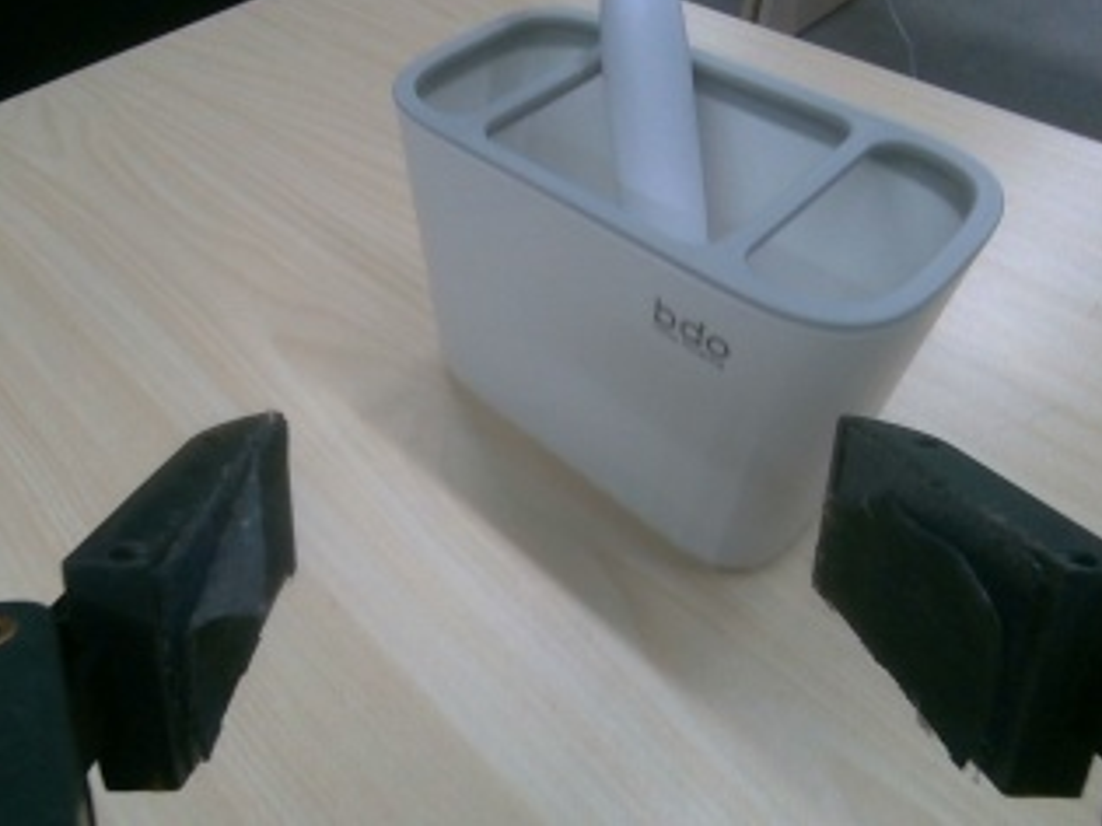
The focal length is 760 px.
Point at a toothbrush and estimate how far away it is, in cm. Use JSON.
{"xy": [641, 29], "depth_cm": 19.8}
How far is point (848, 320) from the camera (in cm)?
14.5
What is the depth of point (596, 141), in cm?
22.7
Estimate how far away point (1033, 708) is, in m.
0.067
